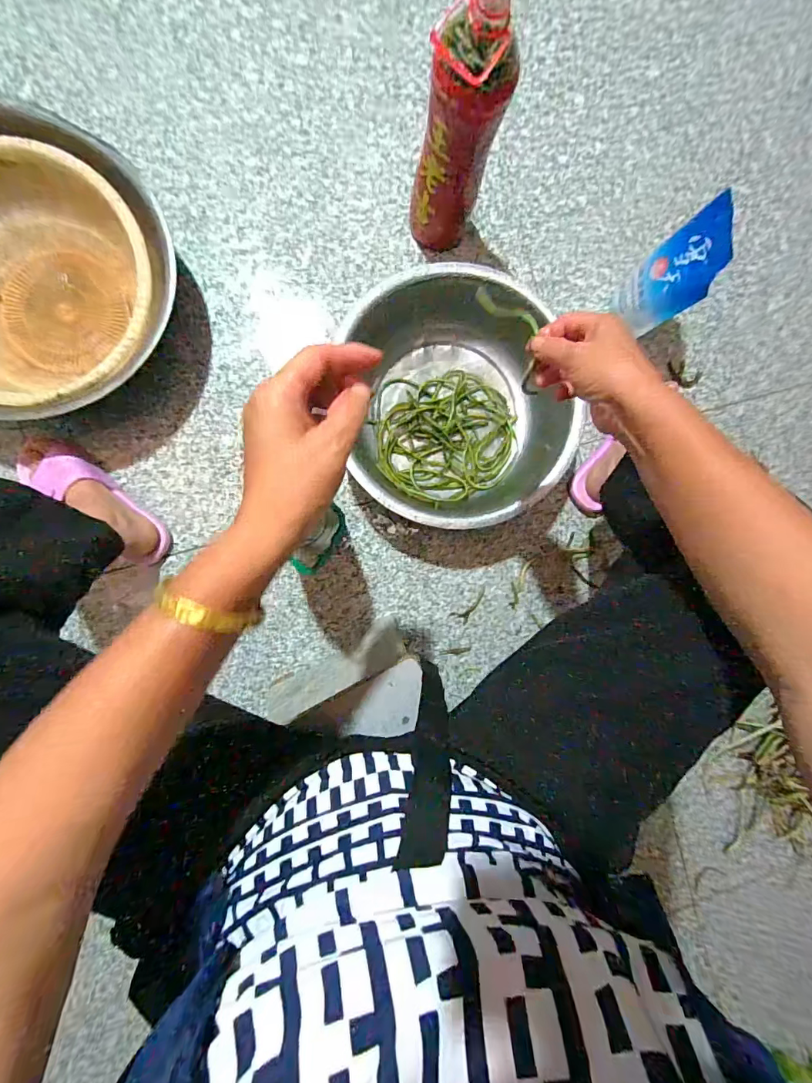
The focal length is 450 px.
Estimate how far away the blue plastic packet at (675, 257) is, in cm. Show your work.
Edge pixels: (731, 190), (611, 310)
Real size ≈ 23.4 cm
Size in the image = √((731 - 611)² + (310 - 190)²) = 170 px
Depth = focal length × real size / size in the image = 450 × 23.4 / 170 = 61.9 cm
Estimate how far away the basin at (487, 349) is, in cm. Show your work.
Edge pixels: (461, 263), (461, 530)
Real size ≈ 38.4 cm
Size in the image = 530 - 263 = 267 px
Depth = focal length × real size / size in the image = 450 × 38.4 / 267 = 64.7 cm
